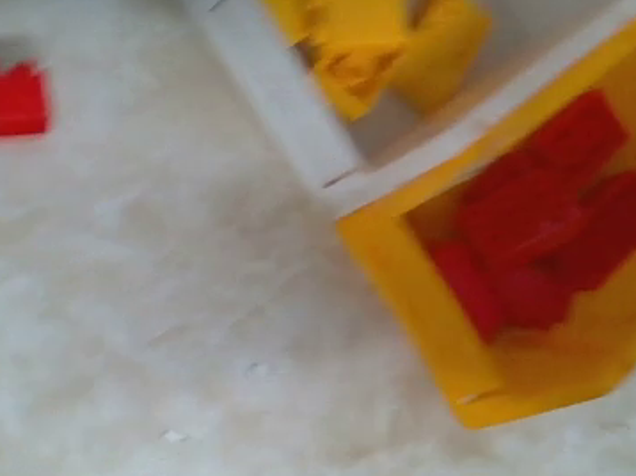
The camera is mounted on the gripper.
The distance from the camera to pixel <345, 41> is 0.314 meters.
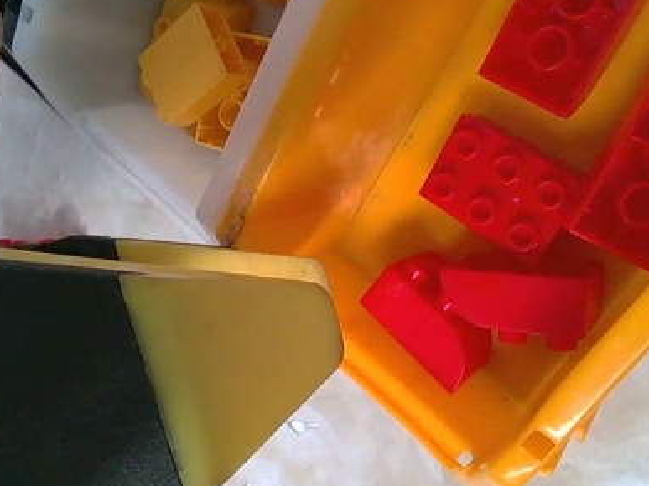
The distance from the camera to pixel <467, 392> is 0.243 meters.
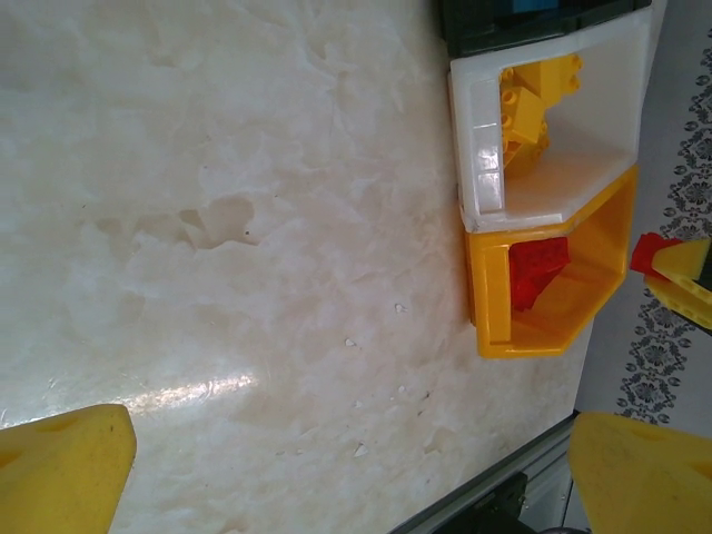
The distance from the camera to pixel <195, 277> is 0.223 meters.
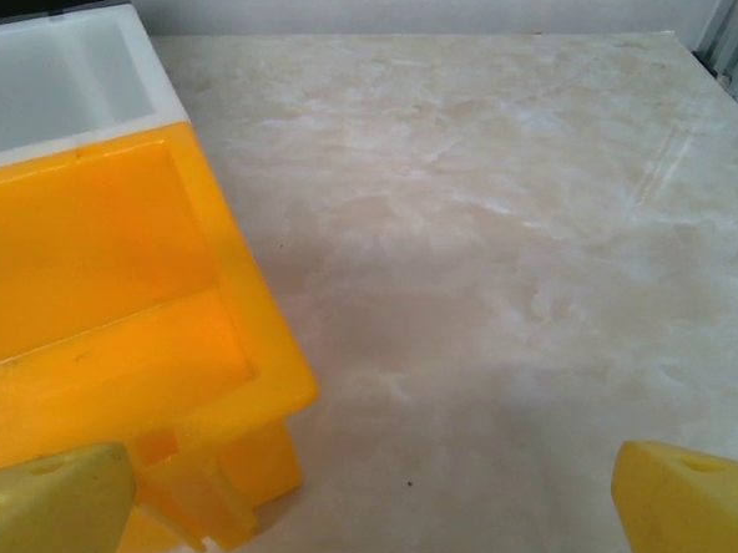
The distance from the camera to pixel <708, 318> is 0.217 meters.
